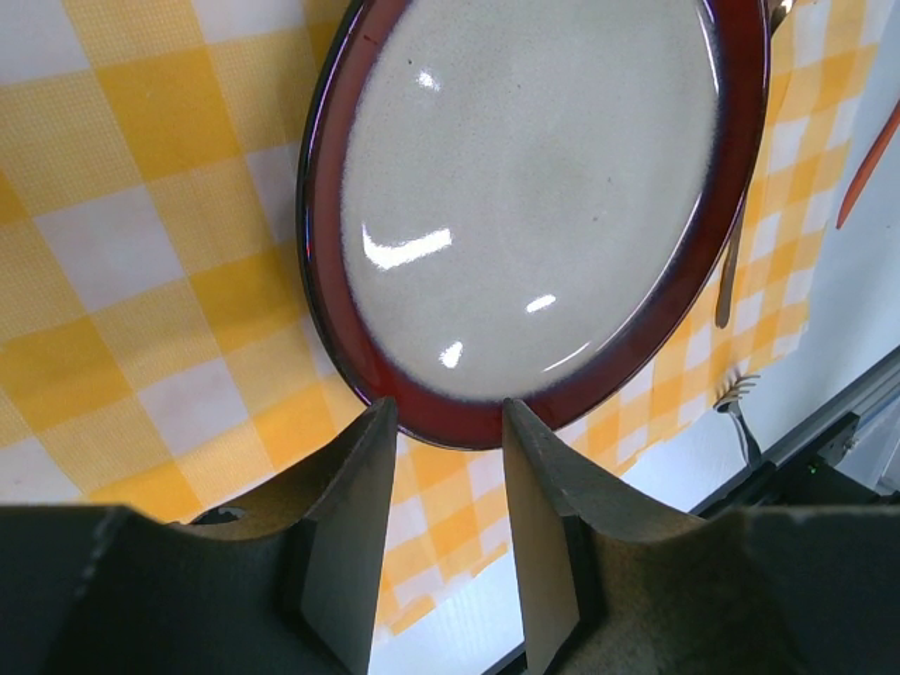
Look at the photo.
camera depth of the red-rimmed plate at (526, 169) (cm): 18.7
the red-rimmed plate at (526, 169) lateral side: right
